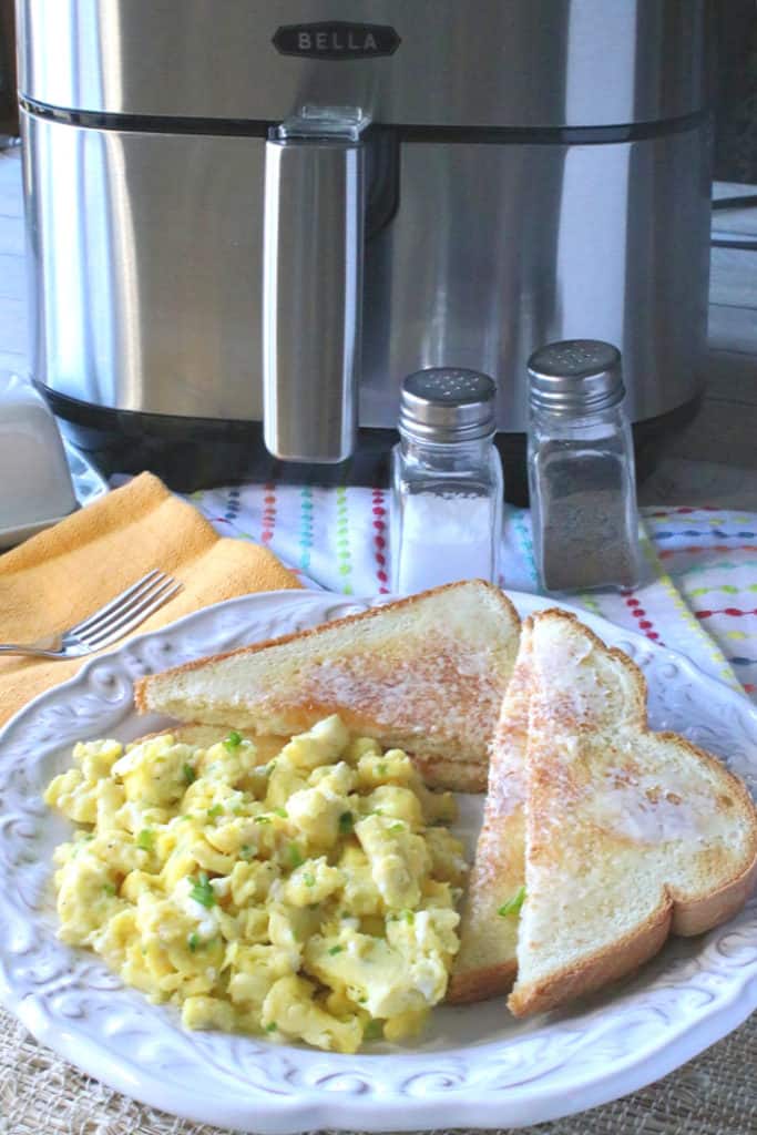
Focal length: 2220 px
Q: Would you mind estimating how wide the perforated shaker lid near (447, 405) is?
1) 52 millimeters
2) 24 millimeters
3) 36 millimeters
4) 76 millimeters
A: 3
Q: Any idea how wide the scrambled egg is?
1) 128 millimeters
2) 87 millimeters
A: 1
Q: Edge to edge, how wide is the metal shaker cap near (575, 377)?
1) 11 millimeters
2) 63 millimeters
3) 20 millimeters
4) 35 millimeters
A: 4
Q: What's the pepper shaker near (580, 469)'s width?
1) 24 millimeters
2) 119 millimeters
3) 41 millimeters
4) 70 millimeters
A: 3
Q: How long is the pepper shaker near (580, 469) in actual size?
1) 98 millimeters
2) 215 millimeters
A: 1
